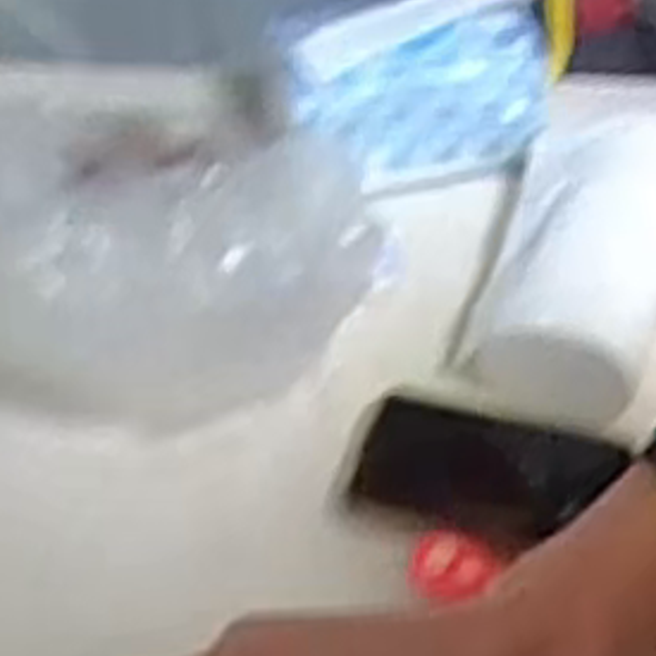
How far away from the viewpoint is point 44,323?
689mm

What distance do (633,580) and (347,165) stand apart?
18.97 inches

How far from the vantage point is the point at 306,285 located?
0.695 m

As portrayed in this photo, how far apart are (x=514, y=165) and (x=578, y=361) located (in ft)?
0.611

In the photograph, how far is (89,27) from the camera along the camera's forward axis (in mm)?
1305

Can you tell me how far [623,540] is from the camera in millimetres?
414

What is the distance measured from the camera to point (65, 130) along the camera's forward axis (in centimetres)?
82.4

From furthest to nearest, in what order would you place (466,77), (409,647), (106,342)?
(466,77)
(106,342)
(409,647)

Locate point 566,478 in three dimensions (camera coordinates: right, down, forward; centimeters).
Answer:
(16.6, 10.5, 111.4)

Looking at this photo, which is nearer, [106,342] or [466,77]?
[106,342]

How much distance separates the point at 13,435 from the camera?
759 millimetres

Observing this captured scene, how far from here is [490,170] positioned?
0.887 m

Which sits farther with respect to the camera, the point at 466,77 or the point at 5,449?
the point at 466,77

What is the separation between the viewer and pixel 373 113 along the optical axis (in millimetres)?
845

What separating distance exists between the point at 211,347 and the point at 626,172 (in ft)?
0.830

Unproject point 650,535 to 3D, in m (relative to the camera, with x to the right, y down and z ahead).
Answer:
(0.083, 0.054, 0.413)

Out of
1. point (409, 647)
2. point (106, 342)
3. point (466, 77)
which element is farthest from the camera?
point (466, 77)

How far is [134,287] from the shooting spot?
2.207 ft

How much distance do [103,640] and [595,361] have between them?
0.266 meters

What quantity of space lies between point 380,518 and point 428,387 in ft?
0.252

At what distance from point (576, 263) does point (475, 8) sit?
0.515ft

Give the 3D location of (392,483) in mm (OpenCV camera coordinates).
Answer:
(40, 96, 1004)
